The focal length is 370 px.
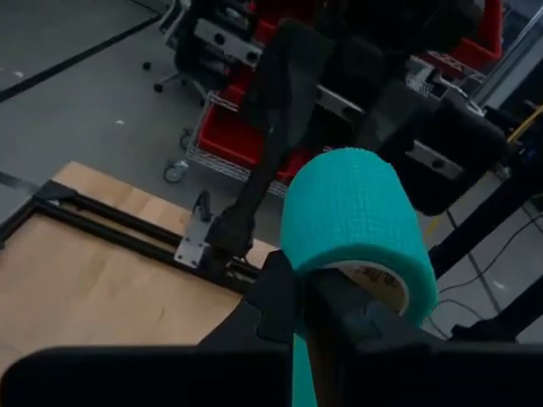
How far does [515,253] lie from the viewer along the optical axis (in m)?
3.61

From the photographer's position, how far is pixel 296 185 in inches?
4.79

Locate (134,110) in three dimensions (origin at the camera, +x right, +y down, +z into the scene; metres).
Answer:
(-0.987, -0.669, 2.600)

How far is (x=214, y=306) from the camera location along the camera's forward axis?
721mm

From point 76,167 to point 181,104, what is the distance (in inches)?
88.79

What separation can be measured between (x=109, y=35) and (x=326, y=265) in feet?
12.99

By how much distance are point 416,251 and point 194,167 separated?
235.9cm

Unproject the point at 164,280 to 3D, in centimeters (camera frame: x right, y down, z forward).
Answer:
(-21.1, 15.3, 71.5)

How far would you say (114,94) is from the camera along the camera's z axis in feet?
8.70

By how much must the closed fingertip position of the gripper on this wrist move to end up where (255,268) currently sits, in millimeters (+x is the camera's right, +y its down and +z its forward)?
(-44, 124, 698)

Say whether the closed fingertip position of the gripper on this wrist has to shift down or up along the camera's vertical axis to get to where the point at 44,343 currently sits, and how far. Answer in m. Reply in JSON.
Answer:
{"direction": "down", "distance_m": 0.190}

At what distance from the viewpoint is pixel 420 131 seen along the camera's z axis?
19.6cm

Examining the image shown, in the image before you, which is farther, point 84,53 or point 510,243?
point 510,243

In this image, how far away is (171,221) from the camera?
0.84 meters

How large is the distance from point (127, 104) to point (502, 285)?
3295mm

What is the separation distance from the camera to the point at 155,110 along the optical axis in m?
2.73

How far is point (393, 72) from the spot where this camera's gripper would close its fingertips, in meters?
0.14

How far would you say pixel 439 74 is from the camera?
6.770 feet

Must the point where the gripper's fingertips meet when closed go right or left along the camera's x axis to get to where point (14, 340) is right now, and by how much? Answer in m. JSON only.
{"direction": "left", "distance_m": 0.385}

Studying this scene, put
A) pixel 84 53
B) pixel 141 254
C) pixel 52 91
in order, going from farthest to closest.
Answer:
1. pixel 84 53
2. pixel 52 91
3. pixel 141 254

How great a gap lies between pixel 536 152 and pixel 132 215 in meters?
0.75

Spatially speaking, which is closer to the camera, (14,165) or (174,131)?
(14,165)

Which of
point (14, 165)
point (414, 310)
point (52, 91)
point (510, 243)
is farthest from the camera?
point (510, 243)

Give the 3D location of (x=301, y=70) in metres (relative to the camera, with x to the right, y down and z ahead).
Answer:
(0.015, -0.065, 0.180)

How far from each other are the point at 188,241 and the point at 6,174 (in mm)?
1426

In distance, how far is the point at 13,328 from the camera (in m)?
0.53

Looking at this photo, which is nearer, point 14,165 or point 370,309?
point 370,309
